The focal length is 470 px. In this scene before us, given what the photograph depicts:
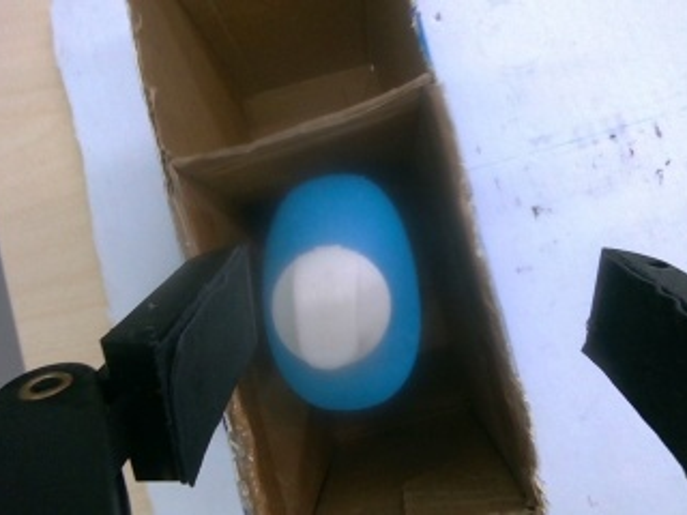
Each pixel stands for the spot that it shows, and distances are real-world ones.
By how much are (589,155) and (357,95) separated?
16.6cm

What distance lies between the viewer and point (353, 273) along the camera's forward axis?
5.50 inches

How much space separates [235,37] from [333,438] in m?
0.25

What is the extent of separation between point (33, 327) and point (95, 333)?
0.05m

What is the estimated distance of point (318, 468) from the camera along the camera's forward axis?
241 mm

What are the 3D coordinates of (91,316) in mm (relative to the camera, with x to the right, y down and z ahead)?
(-183, 43, 352)

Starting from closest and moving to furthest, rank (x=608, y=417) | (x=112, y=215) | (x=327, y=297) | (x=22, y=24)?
(x=327, y=297) → (x=608, y=417) → (x=112, y=215) → (x=22, y=24)

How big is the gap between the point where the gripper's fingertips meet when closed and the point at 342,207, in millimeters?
55

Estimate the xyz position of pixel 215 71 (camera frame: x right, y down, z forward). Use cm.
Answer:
(-7.1, -10.4, 26.6)

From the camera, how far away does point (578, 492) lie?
0.965 ft

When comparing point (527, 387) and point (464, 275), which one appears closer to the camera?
point (464, 275)

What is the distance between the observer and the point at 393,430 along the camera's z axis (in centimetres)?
30.0

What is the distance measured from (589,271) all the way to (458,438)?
0.15 m

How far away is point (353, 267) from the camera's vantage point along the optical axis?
5.52 inches

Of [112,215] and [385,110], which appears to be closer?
[385,110]

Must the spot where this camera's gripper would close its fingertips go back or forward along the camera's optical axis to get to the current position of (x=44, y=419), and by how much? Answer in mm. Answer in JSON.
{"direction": "back", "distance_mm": 53}

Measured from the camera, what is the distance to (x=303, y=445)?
0.23 m

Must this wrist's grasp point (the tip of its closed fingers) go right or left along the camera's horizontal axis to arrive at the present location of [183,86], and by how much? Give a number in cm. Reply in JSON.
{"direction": "left", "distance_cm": 8.5}

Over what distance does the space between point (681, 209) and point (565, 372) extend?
13.7 centimetres

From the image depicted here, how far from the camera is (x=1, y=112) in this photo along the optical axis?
371 mm

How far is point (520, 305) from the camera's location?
306mm

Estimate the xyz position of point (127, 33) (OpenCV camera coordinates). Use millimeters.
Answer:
(-158, -165, 353)

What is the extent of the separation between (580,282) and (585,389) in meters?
0.07

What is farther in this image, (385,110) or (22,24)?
(22,24)

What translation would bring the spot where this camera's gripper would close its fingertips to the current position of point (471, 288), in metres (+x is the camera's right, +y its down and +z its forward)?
(0.030, 0.004, 0.059)

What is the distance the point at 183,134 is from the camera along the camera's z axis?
18.8 centimetres

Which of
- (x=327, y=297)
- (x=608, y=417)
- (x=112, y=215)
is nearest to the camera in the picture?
(x=327, y=297)
